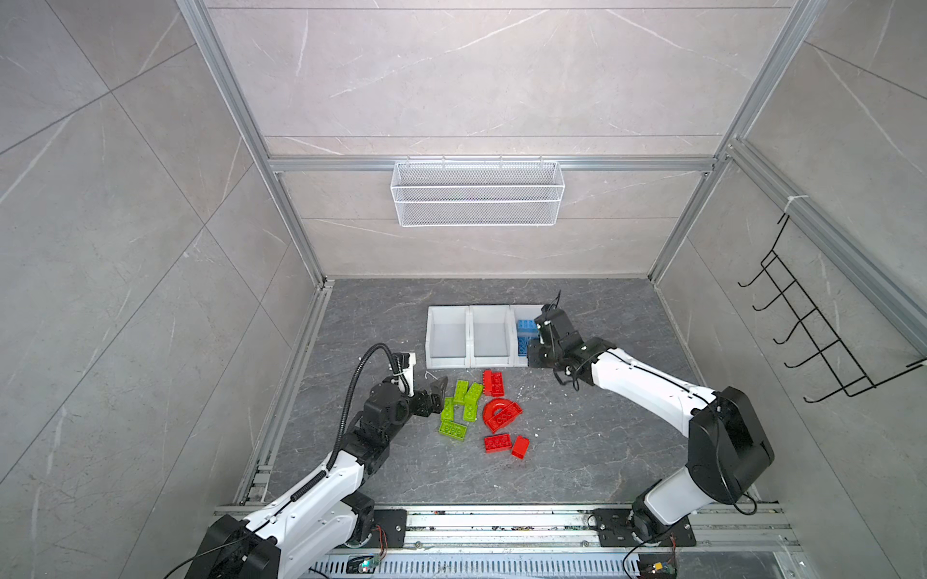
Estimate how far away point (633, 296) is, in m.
1.188
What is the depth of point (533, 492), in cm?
79.9
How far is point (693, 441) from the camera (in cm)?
45.8
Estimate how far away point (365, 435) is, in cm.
65.6
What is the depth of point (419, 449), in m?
0.862
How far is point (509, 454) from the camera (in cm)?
85.2
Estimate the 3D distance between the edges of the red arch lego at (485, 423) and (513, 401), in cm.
9.2
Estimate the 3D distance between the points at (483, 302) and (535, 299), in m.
0.176
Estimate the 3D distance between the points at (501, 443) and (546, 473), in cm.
12.3
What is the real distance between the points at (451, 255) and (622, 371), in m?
0.753
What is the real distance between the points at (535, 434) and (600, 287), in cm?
58.2
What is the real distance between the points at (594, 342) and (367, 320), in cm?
72.9
